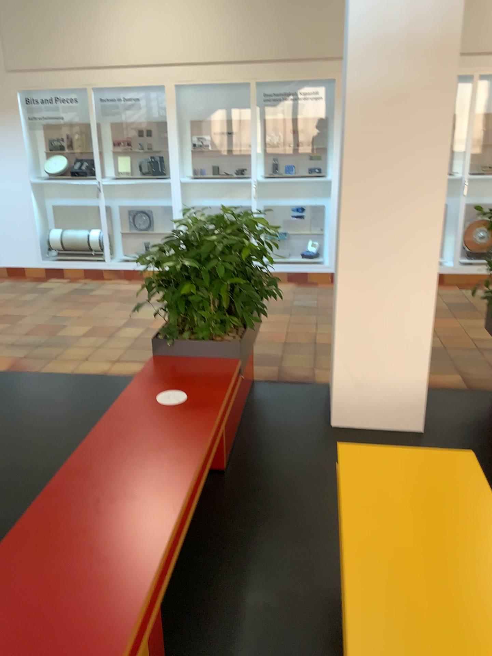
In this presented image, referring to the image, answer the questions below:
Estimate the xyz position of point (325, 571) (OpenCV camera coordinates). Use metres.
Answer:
(0.31, 0.96, 2.09)

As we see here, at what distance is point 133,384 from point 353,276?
4.09 ft

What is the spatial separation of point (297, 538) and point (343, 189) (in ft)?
5.36

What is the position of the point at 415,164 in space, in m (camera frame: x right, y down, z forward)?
(0.81, -0.75, 2.60)

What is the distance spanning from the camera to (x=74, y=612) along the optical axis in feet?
4.51

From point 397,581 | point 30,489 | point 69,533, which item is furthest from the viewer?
point 30,489

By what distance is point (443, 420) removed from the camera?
10.3ft

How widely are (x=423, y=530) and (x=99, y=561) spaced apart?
37.3 inches

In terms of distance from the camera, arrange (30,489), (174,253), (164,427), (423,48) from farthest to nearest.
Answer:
(174,253), (30,489), (423,48), (164,427)

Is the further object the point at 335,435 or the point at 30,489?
the point at 335,435

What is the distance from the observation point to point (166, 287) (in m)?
3.03

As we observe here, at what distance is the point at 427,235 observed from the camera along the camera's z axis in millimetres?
2689

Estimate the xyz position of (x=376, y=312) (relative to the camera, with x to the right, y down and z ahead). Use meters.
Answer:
(0.69, -0.04, 2.87)

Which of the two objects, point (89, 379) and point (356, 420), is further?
point (89, 379)

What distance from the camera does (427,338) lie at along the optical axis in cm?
289

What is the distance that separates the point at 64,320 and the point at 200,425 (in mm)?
3032

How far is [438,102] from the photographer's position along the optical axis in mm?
2488

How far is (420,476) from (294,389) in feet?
5.75

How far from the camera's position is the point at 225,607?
193 centimetres

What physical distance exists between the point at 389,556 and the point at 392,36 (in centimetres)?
215

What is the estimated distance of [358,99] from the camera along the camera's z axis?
2549mm

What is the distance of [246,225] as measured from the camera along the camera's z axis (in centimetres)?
315

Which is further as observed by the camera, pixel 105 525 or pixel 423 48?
pixel 423 48
